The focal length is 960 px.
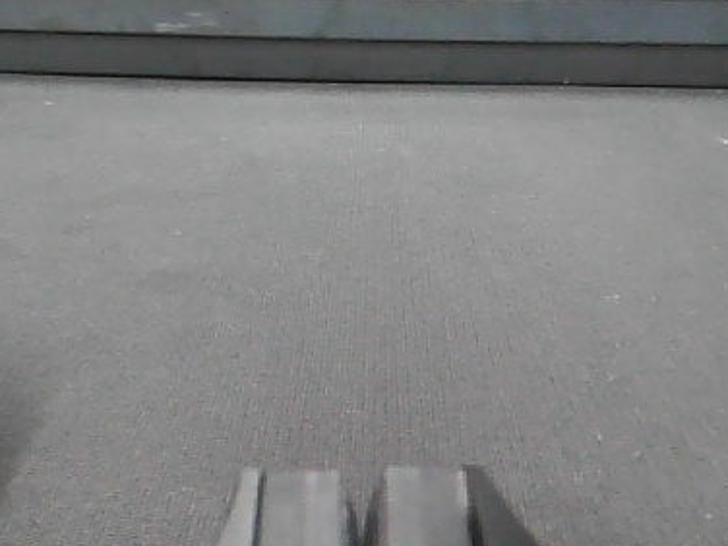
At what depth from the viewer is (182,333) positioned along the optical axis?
0.466 m

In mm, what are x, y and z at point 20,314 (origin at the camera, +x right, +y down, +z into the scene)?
(-174, 21, 486)

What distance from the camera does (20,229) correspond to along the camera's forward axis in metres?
0.596

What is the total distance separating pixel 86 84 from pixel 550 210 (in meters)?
0.568

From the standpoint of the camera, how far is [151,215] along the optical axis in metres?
0.623

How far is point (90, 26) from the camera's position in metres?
0.937

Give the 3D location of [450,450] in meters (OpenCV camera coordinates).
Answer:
(0.033, 0.069, 0.373)

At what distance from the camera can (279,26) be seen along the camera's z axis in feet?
3.118

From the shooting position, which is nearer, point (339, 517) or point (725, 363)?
point (339, 517)

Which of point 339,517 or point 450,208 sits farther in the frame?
point 450,208

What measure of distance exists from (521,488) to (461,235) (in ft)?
0.858

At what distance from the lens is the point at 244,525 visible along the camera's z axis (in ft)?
0.333

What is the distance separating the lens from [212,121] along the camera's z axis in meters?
0.860

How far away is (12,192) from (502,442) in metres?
0.428

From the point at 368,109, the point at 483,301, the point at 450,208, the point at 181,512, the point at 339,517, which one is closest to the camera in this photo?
the point at 339,517

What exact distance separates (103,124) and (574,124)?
412 millimetres

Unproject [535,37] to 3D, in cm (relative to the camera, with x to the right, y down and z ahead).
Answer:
(17.1, -23.5, 96.5)

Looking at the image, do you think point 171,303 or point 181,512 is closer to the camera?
point 181,512

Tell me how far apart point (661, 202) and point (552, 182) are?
0.254 feet

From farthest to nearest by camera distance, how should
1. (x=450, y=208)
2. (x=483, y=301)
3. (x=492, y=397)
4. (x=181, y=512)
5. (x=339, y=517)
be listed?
1. (x=450, y=208)
2. (x=483, y=301)
3. (x=492, y=397)
4. (x=181, y=512)
5. (x=339, y=517)

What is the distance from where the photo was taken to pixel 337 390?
0.416 metres

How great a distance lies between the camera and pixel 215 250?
0.567 meters

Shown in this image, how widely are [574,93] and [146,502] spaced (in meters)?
0.746
